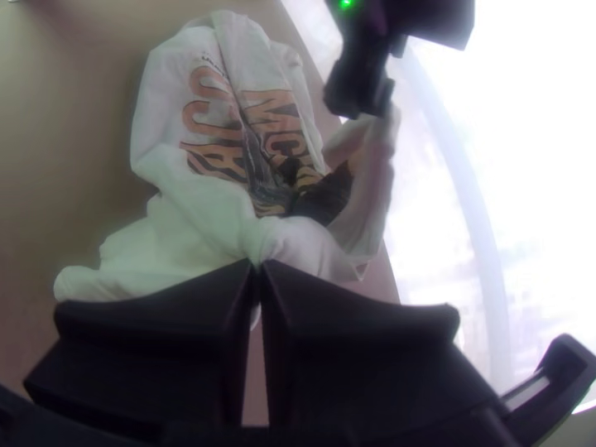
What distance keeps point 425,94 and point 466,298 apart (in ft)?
1.885

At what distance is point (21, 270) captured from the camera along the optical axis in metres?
0.173

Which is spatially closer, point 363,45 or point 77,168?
point 363,45

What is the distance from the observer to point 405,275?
79.1cm

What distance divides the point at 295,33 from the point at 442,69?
16.72 inches

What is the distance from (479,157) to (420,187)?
19.4 centimetres

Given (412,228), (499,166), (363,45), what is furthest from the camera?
(412,228)

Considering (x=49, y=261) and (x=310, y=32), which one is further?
(x=310, y=32)

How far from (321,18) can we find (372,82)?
954mm

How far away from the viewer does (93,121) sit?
258mm

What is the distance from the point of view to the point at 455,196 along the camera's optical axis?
0.681 metres

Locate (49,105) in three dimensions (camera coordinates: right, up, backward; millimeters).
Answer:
(-292, 133, -217)

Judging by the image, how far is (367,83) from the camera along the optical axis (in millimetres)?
170

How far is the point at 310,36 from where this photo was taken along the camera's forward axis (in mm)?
901

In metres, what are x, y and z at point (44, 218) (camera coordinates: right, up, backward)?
(-0.251, -0.004, -0.201)

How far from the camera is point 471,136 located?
627 mm

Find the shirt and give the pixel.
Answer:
[192, 227]

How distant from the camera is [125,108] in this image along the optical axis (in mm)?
289
